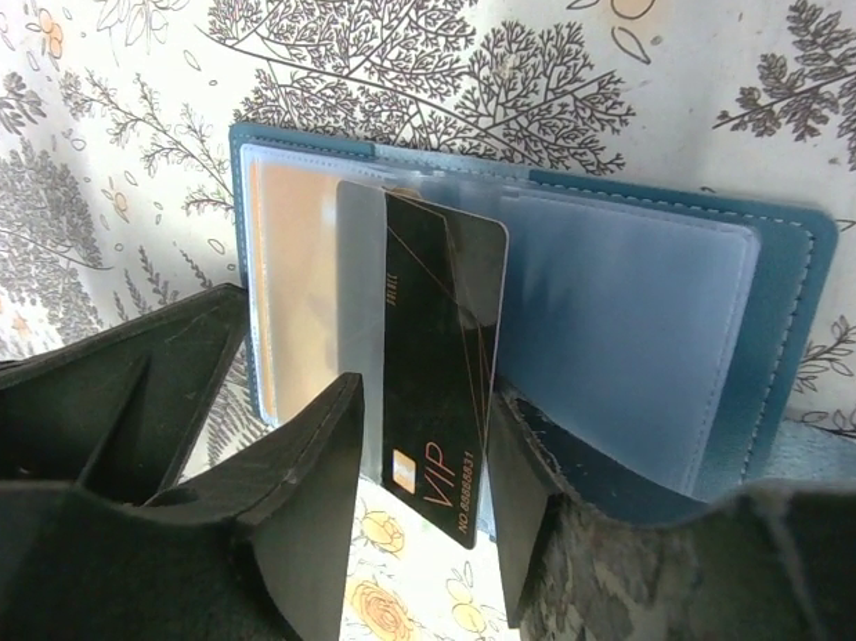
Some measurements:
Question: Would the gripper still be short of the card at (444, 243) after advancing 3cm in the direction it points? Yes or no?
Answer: no

